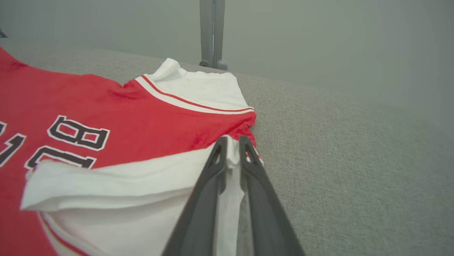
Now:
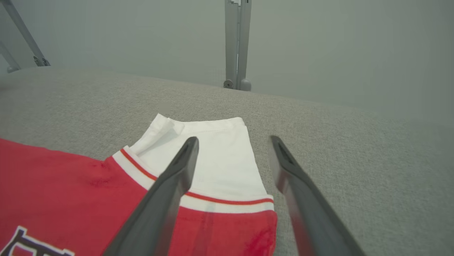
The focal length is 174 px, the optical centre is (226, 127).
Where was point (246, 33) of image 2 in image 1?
[221, 11]
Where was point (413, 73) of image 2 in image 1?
[378, 59]
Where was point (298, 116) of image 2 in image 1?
[262, 92]
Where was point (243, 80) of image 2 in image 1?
[219, 62]
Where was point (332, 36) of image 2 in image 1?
[305, 19]
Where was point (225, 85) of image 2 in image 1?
[201, 65]
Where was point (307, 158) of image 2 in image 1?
[263, 127]
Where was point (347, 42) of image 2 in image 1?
[319, 26]
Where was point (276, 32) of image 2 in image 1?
[251, 13]
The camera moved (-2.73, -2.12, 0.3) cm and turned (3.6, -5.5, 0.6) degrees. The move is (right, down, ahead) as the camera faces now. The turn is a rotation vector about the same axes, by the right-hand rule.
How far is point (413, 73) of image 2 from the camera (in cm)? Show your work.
In image 1: (378, 59)
Lens distortion: too large to triangulate
Estimated depth ≈ 43.1 cm
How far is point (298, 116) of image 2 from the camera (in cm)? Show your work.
In image 1: (262, 92)
Lens distortion: small
Without the rotation = (262, 92) rotated by (-3.6, 5.5, -0.6) degrees = (279, 102)
Shift in x = 279 - 298 = -19 px
Pixels from centre = 279 - 226 = 53 px
Depth = (focal length × move right - pixels from centre × move ahead) / shift = (174 × (-2.73) - 53 × 0.3) / (-19) = (-475.02 - 15.9) / (-19) = -490.92 / (-19) = 25.8 cm
